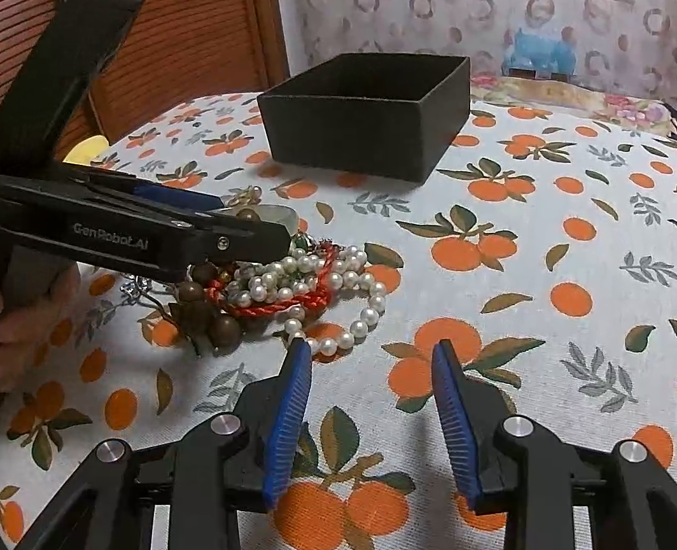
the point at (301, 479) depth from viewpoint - 5 in
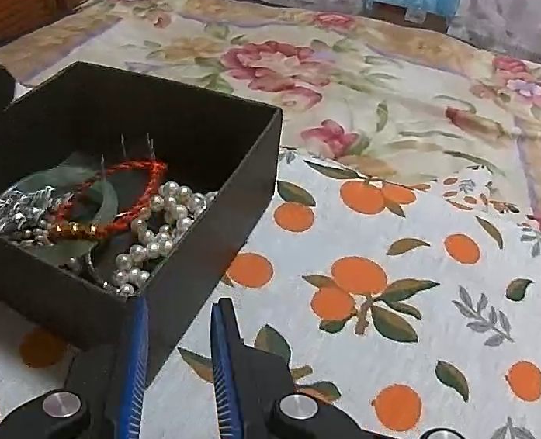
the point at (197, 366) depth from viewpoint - 7 in
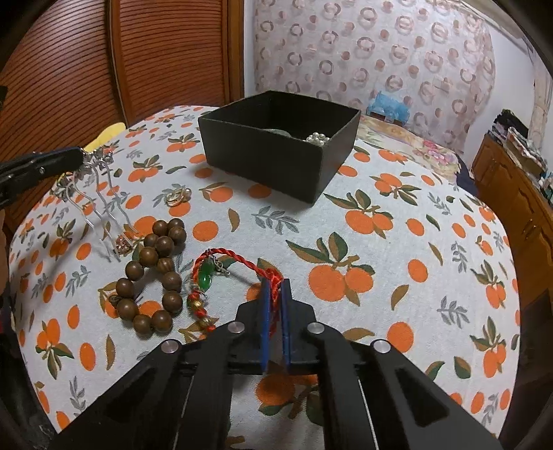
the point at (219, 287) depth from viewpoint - 5 in
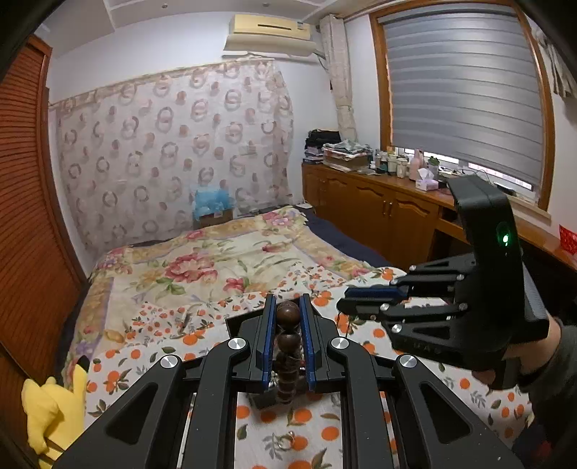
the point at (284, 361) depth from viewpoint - 5 in
